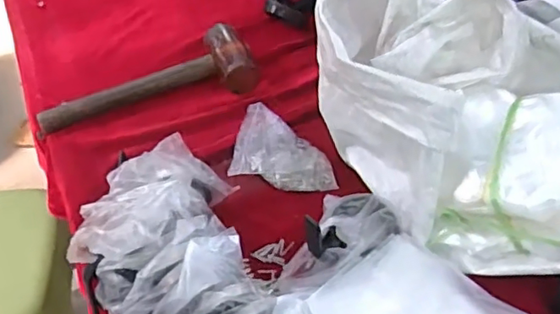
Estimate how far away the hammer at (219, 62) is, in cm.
78.6
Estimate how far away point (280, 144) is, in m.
0.704
